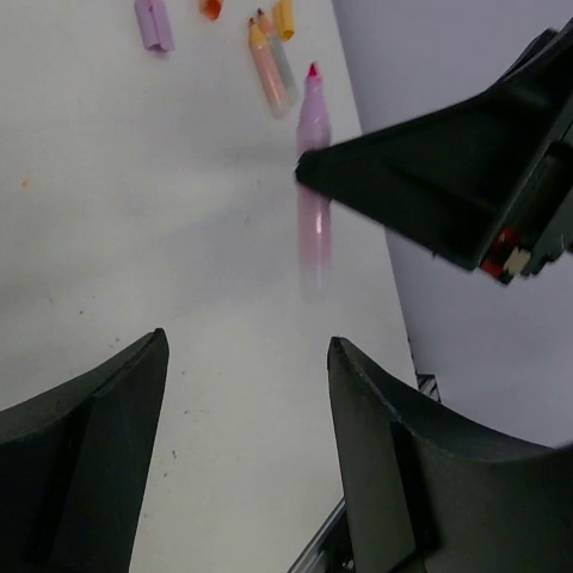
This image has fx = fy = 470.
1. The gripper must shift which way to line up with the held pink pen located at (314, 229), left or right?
right
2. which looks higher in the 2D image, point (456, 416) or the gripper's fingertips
the gripper's fingertips
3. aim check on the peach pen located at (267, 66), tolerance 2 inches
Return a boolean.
false
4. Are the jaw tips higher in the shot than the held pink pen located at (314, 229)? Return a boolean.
false
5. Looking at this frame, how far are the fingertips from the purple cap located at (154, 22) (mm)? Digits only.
331
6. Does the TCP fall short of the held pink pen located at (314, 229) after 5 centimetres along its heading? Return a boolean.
true
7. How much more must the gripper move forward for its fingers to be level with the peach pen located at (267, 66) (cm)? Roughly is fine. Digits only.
41
